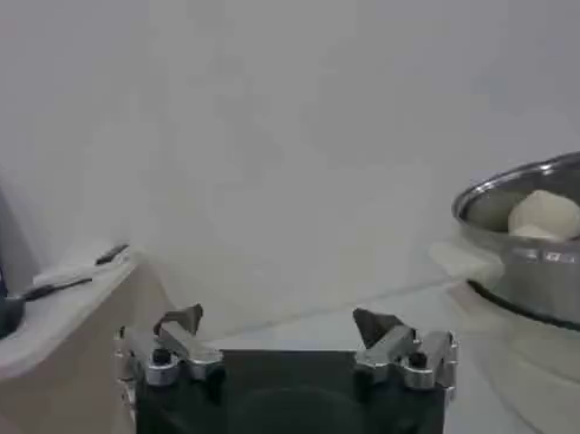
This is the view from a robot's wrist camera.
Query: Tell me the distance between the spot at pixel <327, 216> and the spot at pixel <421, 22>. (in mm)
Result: 357 millimetres or so.
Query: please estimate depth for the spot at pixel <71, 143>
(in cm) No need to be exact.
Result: About 71 centimetres.
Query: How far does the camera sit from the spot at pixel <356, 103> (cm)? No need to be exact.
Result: It's roughly 68 centimetres from the lens.
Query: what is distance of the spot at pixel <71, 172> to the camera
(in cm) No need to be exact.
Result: Maybe 72 centimetres.
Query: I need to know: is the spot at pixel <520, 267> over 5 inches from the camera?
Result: yes
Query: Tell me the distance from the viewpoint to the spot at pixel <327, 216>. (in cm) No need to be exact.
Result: That's 73 centimetres.
